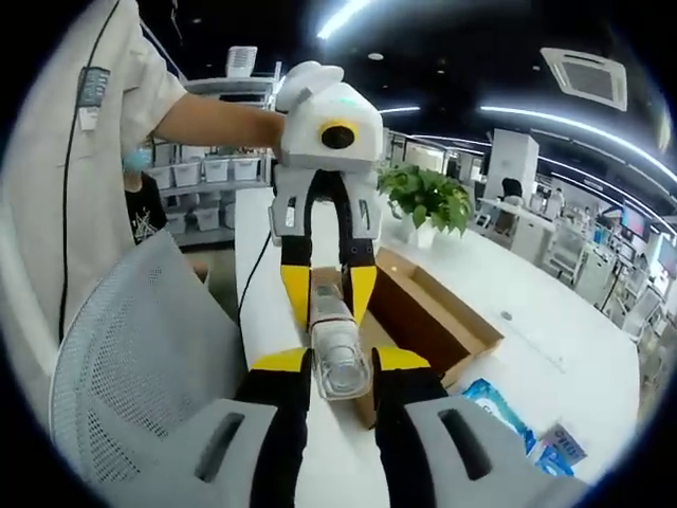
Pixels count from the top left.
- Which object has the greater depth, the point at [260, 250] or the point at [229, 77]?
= point at [229, 77]
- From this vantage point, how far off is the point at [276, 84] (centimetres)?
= 165
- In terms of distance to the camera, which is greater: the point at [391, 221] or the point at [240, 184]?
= point at [240, 184]
